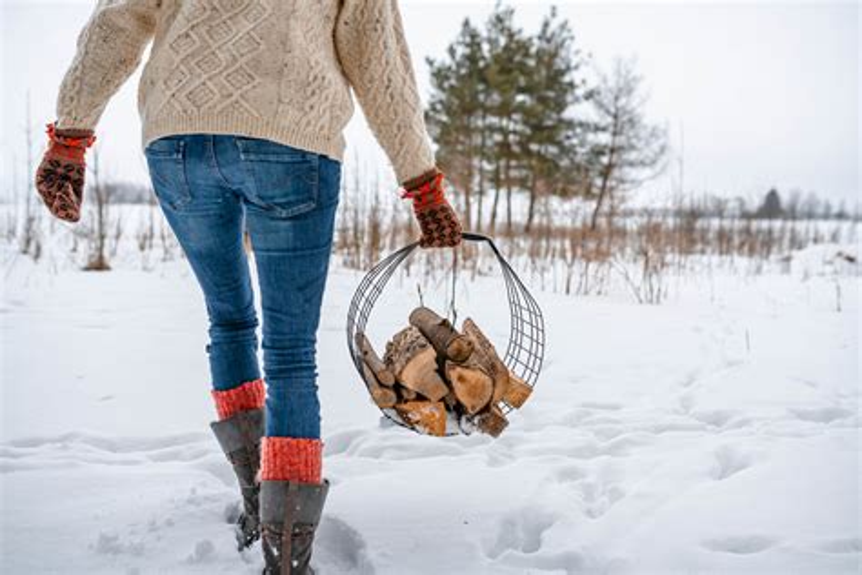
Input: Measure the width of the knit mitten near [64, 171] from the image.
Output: 8.6cm
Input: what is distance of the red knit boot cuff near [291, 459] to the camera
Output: 147.8cm
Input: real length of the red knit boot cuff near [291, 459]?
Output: 11.3cm
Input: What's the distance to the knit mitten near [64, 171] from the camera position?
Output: 152.8cm
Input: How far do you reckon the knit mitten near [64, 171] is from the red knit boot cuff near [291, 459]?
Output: 68.9cm
